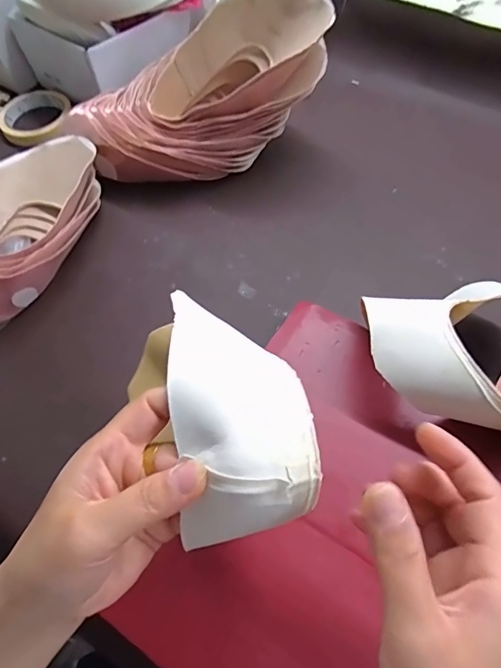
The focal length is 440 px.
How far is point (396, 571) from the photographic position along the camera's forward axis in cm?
16.5

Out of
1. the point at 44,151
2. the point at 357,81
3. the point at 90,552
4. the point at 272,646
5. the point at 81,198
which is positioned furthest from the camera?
the point at 357,81

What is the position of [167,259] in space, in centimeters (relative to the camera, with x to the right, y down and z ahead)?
(-8.9, -8.0, 47.6)

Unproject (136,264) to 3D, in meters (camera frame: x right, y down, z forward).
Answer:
(-0.121, -0.073, 0.472)

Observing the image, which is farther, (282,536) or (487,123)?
(487,123)

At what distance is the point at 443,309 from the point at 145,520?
0.250 m

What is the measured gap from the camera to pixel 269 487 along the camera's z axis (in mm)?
183

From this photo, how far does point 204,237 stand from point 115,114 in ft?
0.547

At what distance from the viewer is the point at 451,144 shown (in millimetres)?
570

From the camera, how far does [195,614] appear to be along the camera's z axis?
0.956 ft

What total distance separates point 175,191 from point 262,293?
0.603 feet

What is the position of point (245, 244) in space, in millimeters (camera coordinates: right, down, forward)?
(-5, -97, 484)

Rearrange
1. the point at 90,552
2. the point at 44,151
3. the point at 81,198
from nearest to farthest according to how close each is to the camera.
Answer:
the point at 90,552
the point at 81,198
the point at 44,151

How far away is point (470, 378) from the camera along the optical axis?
0.971 feet

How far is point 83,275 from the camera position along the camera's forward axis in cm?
46.9

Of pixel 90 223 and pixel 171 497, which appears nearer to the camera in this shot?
pixel 171 497

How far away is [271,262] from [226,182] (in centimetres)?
13.3

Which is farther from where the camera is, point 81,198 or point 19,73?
point 19,73

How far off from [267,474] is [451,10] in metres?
0.628

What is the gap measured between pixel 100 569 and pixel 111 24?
0.610 metres

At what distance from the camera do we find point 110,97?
51.1 cm

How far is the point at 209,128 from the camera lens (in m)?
0.473

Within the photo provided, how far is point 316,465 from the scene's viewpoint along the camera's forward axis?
19.4 cm
